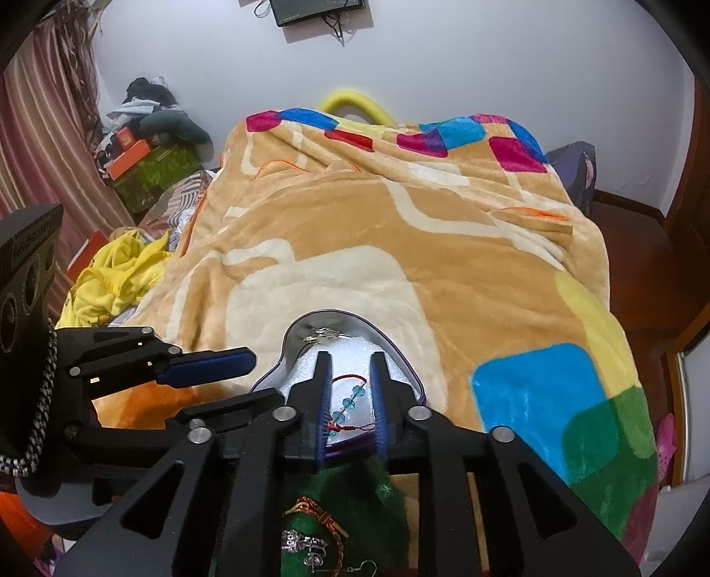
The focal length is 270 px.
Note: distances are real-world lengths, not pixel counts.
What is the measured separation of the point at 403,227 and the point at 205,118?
1671 millimetres

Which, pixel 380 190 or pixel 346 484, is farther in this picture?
pixel 380 190

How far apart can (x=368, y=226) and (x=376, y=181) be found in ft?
0.268

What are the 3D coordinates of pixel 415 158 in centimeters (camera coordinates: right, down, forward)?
(14.5, -28.1, 50.9)

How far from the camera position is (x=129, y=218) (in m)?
1.380

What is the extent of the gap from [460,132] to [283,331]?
56.0 cm

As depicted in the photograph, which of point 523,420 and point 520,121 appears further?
point 520,121

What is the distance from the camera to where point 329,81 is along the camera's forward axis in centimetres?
101.3

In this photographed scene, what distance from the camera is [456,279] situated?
0.698 feet

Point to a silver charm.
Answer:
[315, 545]

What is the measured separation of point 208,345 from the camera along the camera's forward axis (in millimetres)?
221

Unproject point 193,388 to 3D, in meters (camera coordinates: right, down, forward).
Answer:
(-0.121, 0.075, 0.185)

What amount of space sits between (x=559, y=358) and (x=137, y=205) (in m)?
1.974

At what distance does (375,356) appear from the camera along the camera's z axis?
0.384 ft

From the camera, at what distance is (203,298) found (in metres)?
0.256

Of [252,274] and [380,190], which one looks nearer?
[252,274]

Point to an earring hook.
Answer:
(375, 568)

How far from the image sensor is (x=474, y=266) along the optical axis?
218 millimetres

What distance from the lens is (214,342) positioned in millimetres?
222
